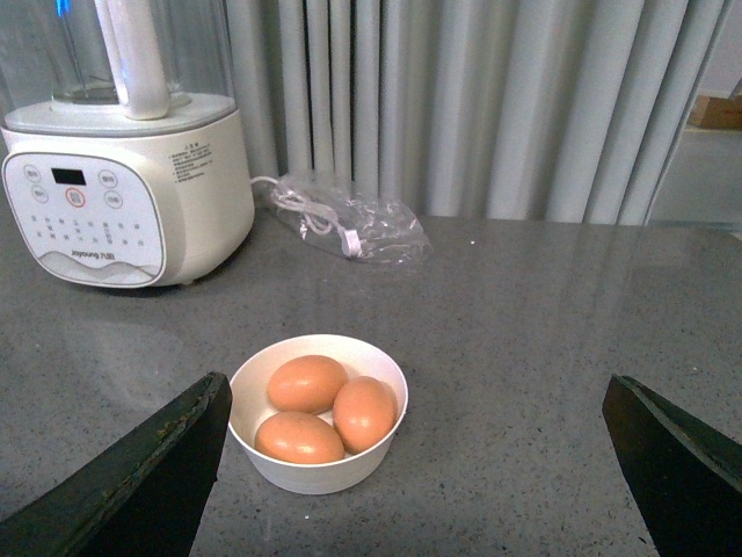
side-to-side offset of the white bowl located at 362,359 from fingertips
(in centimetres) Left: 1.6 centimetres.
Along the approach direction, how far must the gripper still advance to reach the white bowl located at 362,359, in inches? 7.7 inches.
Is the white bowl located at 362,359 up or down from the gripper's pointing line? Down.
